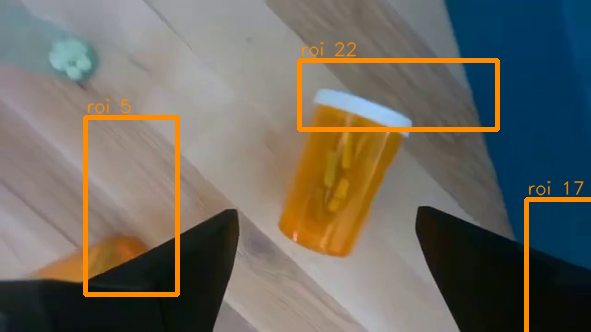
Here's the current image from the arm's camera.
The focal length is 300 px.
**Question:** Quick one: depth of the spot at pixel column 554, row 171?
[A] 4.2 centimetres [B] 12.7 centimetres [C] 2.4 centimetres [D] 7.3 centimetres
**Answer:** [B]

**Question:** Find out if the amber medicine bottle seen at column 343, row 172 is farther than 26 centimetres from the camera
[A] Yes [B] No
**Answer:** [B]

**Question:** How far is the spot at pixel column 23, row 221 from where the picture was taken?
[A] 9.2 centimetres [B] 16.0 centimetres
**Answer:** [B]

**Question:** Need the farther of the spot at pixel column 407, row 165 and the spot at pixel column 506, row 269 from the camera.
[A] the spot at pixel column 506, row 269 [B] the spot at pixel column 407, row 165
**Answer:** [B]

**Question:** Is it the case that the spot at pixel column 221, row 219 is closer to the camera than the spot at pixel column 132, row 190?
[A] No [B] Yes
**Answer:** [B]

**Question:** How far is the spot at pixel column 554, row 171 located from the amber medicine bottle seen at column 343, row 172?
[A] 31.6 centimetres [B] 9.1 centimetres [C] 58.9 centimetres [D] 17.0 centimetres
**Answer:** [B]

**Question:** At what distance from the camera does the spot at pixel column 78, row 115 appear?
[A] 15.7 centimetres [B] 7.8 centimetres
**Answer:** [A]

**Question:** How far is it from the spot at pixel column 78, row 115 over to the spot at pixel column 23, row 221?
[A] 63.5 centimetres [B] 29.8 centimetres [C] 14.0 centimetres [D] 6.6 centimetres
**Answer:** [D]

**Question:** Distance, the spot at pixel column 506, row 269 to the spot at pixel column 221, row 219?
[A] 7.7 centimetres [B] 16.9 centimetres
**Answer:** [A]

